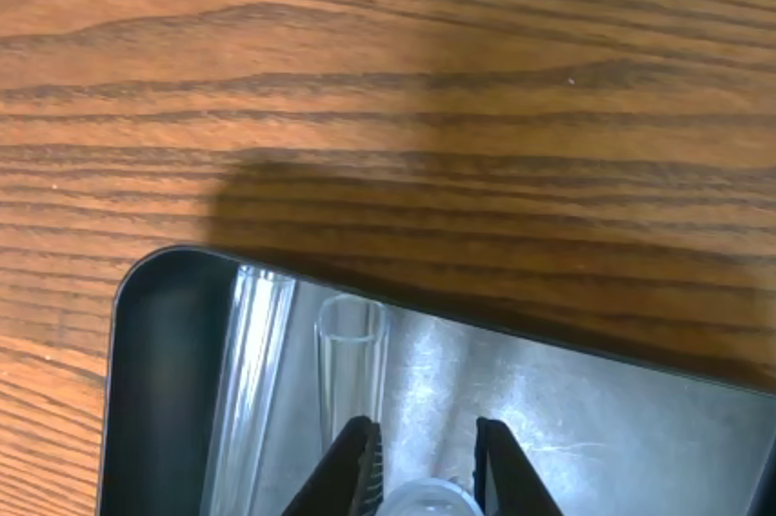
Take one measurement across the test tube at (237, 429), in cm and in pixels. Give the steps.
Actual size ≈ 1.8 cm
Edge pixels: (212, 425), (264, 435)
Size in the image = √((264 − 212)² + (435 − 425)²) = 53 px
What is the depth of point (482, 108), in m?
0.17
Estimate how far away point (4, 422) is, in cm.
21.5
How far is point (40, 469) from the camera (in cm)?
21.6
